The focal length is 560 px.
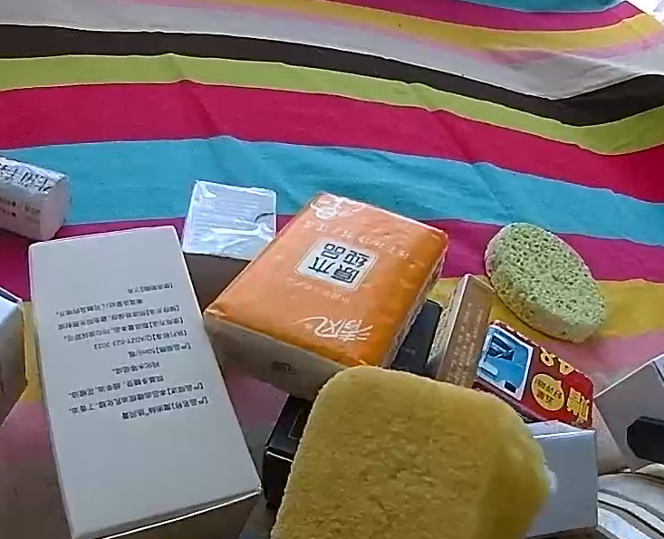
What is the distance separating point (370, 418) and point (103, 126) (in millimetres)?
247

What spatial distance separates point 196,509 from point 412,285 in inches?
3.52

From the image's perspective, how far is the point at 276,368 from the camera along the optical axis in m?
0.151

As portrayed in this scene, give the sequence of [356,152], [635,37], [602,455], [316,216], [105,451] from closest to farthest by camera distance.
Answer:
[105,451] → [316,216] → [602,455] → [356,152] → [635,37]

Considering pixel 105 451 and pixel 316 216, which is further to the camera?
pixel 316 216

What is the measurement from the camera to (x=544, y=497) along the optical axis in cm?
9.3

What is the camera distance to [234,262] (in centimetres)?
18.5

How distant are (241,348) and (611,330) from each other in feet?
0.812

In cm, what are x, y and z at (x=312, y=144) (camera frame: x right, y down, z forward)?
(-1.2, -7.4, 32.3)

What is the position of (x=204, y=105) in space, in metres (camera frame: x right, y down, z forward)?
(-0.076, -0.100, 0.319)

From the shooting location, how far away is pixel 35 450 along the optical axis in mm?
159

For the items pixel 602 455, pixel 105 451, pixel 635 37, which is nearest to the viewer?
pixel 105 451

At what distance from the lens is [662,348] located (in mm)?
319

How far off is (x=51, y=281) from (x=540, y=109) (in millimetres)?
495

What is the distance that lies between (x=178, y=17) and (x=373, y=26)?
0.643 ft

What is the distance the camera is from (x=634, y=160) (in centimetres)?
51.1

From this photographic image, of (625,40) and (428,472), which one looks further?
(625,40)

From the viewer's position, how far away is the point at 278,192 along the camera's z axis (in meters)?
0.282

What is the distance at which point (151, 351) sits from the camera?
14.3 centimetres

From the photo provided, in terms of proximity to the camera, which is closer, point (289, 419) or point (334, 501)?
point (334, 501)

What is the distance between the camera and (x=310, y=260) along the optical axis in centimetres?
16.8

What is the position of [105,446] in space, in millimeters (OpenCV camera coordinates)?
(-55, 39, 121)
